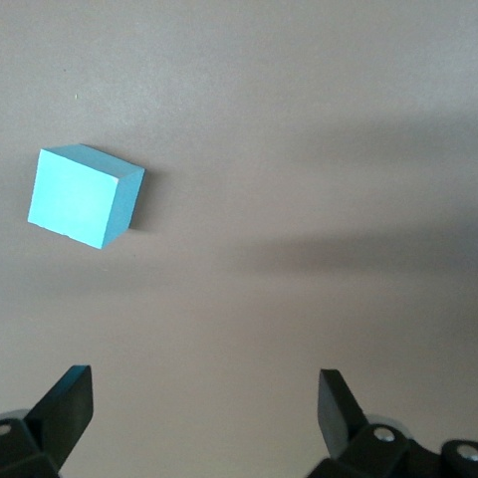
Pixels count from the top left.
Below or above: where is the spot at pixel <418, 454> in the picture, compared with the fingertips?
below
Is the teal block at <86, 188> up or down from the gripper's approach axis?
up
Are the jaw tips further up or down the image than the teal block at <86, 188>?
down
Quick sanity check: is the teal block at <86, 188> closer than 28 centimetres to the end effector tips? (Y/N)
Y
